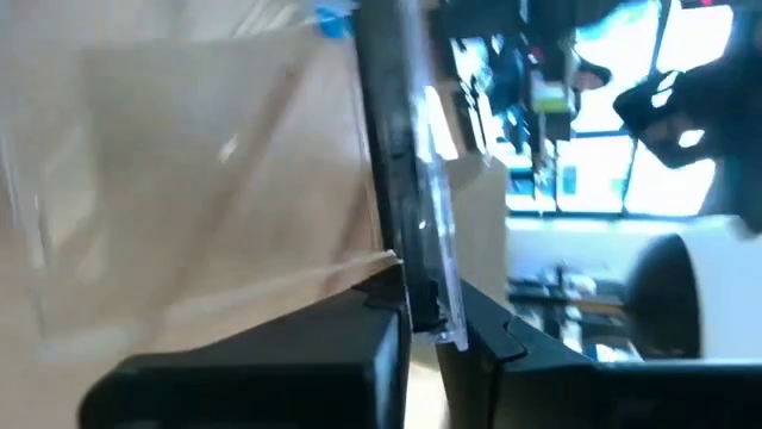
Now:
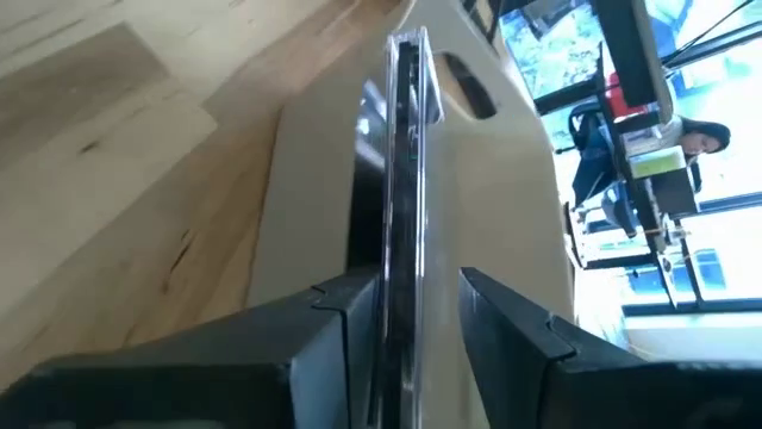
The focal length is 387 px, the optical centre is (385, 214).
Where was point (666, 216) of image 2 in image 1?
[547, 142]
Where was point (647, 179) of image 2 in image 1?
[542, 114]
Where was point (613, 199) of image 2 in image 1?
[513, 123]
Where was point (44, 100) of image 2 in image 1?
[363, 211]
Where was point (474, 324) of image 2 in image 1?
on the gripper
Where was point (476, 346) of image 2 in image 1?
on the gripper
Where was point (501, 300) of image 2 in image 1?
on the gripper
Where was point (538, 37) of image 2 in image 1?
out of view
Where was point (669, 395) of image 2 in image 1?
on the gripper
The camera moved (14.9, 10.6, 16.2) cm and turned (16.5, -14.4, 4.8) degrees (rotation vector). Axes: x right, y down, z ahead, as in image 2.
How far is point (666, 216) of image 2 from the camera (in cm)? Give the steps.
Match in image 1: (547, 142)
Lens distortion: small
Without the rotation = (547, 142) rotated by (-16.5, 14.4, -4.8) degrees = (670, 233)
Disparity in y = 233 - 216 = 17 px
Pixels from centre = 233 - 214 = 19 px
Depth = (focal length × move down - pixels from centre × move ahead) / disparity = (387 × 10.6 - 19 × 16.2) / 17 = (4102.2 - 307.8) / 17 = 3794.4 / 17 = 223.2 cm
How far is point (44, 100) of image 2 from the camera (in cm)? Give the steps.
Match in image 1: (363, 211)
Lens distortion: small
Without the rotation = (363, 211) rotated by (-16.5, 14.4, -4.8) degrees = (468, 325)
Disparity in x = 468 - 44 = 424 px
Pixels from centre = 468 - 385 = 83 px
Depth = (focal length × move right - pixels from centre × move ahead) / disparity = (387 × 14.9 - 83 × 16.2) / 424 = (5766.3 - 1344.6) / 424 = 4421.7 / 424 = 10.4 cm
